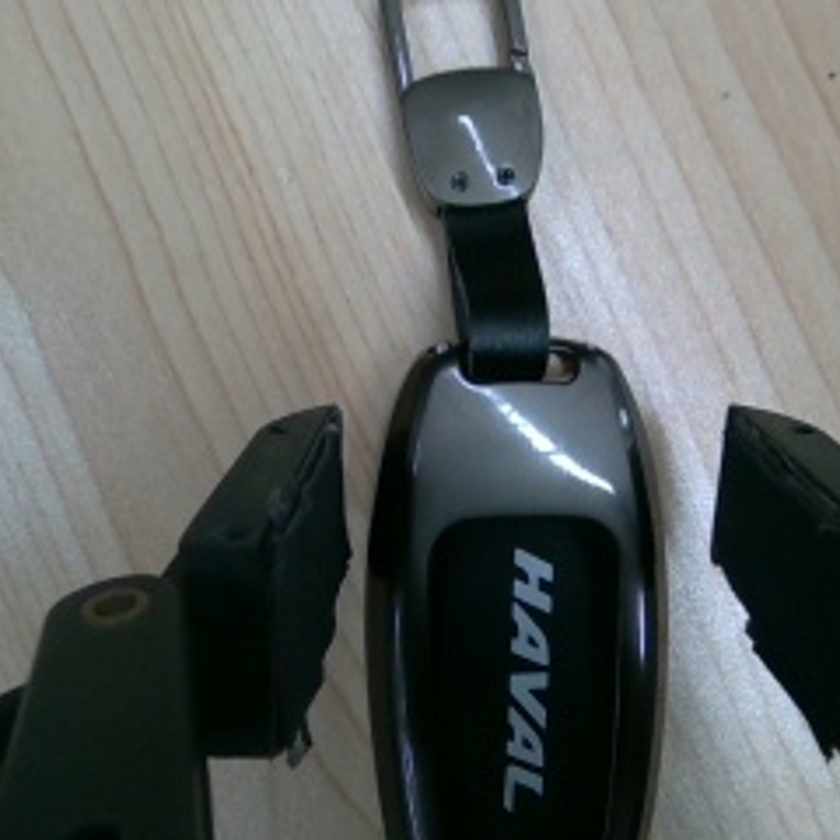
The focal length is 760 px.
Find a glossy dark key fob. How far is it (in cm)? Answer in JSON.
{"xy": [512, 596], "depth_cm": 10.1}
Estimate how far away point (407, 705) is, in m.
0.100
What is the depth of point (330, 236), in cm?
11.8
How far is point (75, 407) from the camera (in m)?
0.115
